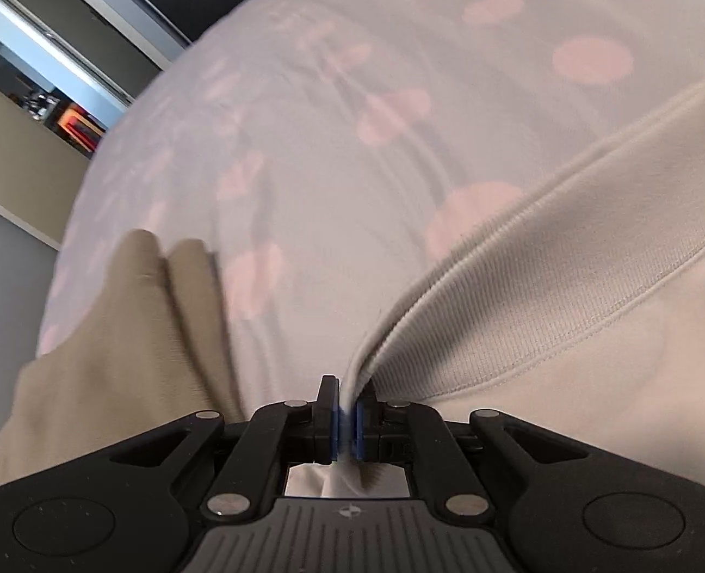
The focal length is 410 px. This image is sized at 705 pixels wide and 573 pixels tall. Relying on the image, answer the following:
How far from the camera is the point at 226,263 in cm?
34.1

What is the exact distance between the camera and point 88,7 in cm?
249.2

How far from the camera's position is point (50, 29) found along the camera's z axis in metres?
2.054

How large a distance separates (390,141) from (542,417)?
0.764ft

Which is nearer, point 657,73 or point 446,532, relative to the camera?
point 446,532

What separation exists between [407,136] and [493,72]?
9.6 centimetres

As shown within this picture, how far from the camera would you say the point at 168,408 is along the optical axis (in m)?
0.214

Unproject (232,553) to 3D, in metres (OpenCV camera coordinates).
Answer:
(-0.017, 0.039, 0.048)

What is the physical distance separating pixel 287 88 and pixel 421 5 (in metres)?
0.199

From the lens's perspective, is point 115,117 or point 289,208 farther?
point 115,117

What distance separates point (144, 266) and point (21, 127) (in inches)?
88.66

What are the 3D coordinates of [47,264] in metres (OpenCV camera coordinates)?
(-1.410, -0.102, 1.484)

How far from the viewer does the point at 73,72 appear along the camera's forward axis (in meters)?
2.366

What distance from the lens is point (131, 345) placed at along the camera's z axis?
253 mm

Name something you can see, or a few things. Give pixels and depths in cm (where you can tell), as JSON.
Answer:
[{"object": "dotted bedspread", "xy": [401, 105], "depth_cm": 31.9}, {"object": "beige garment", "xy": [118, 328], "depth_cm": 26.7}, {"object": "cream sweatshirt", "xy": [619, 306]}]

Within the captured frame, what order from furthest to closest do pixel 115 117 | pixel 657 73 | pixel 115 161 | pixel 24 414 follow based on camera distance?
pixel 115 117 → pixel 115 161 → pixel 24 414 → pixel 657 73

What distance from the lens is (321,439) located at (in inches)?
3.83

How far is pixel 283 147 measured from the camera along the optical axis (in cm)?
38.3
